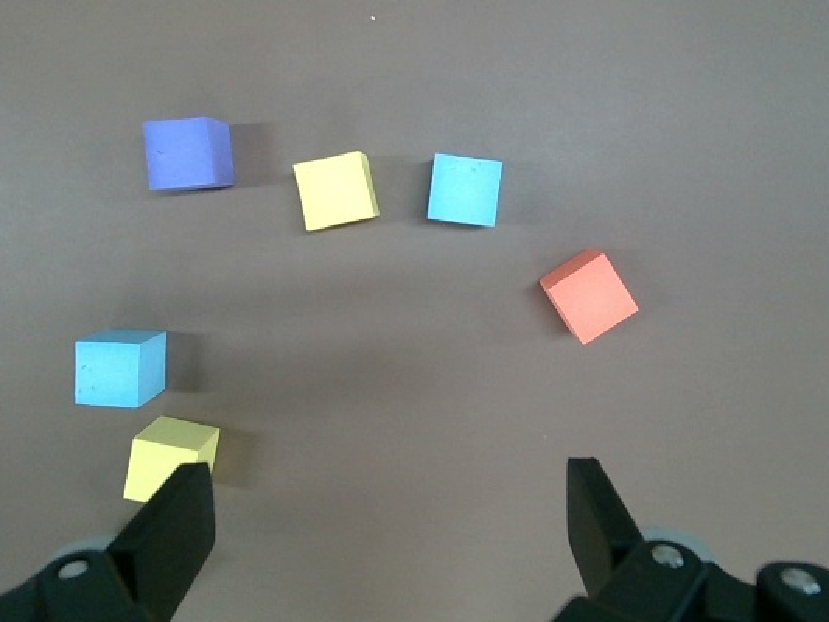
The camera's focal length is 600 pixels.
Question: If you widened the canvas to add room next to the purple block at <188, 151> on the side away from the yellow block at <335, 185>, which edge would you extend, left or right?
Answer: left

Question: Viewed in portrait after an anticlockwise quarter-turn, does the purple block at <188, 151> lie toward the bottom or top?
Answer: bottom

